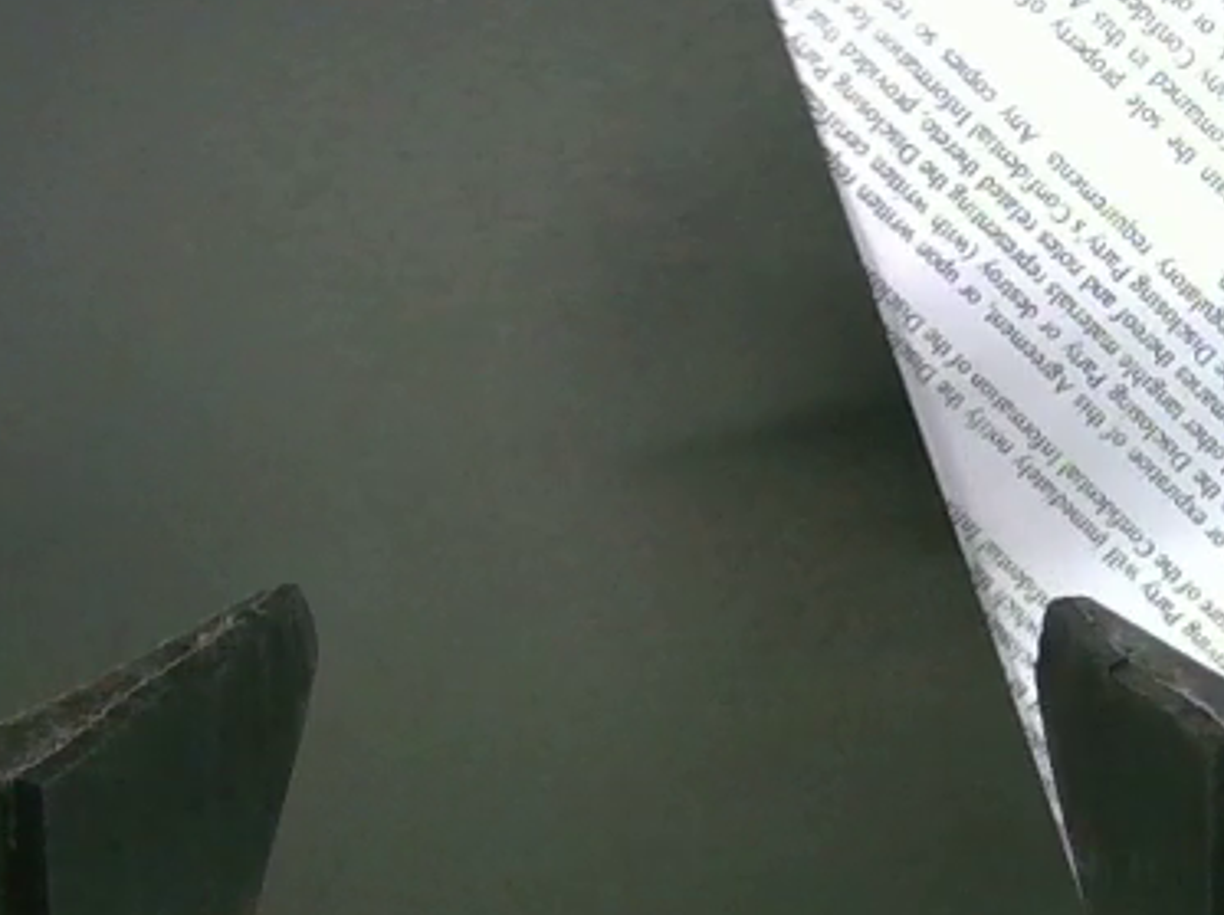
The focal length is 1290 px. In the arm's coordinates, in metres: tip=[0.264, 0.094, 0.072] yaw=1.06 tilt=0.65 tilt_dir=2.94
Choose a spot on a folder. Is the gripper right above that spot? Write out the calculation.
Folder: pixel (316, 159)
Going straight down, the gripper lands at: (769, 493)
Gap right in the picture ≈ -0.073 m
Gap up in the picture ≈ 0.053 m
Picture right, in the arm's axes = (cos(yaw), sin(yaw)) = (cos(1.06), sin(1.06)) = (0.489, 0.872)
Picture up, in the arm's axes = (-sin(yaw), cos(yaw)) = (-0.872, 0.489)
Move = gap right · picture right + gap up · picture up = -0.073 · (0.489, 0.872) + 0.053 · (-0.872, 0.489) = (-0.082, -0.038) m
Goal = tip + move = (0.264, 0.094) + (-0.082, -0.038) = (0.182, 0.056) m
Length of the move = √((-0.082)² + (-0.038)²) = 0.090 m
Lined up (within 0.02 m)? 0.090 ≥ 0.02, so no
